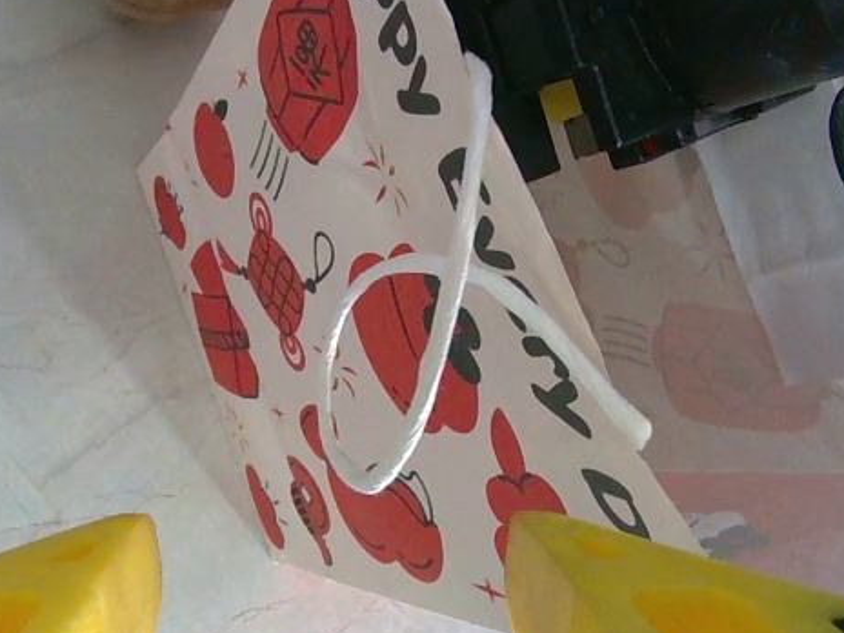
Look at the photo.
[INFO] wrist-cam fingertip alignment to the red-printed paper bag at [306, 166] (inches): left 0.2; up 0.6
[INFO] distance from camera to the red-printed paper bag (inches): 7.6
